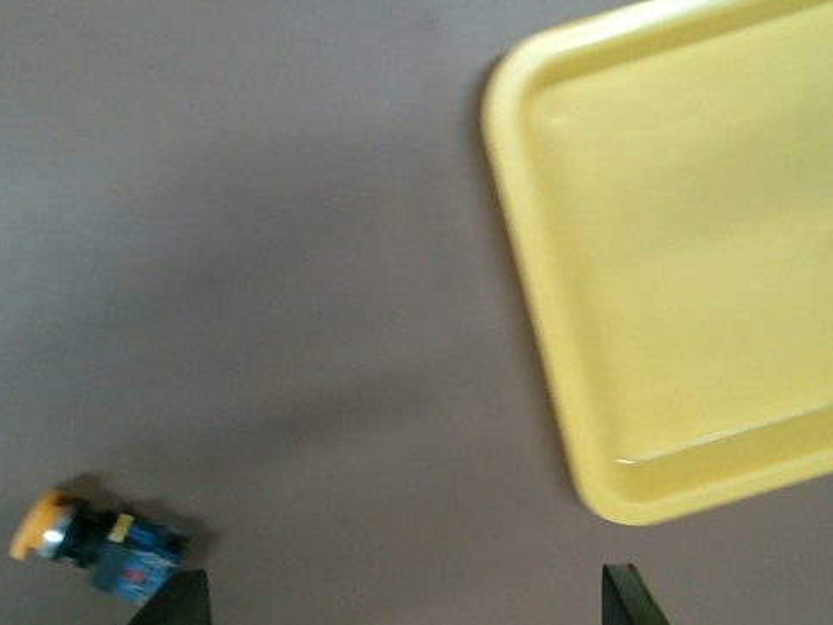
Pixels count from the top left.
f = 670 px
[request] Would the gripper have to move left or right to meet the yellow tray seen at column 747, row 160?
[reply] Right!
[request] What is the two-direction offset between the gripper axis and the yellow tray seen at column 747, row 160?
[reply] 6.4 in to the right; 5.0 in up.
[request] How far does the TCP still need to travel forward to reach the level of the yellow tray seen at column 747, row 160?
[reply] Roughly 7.4 in.
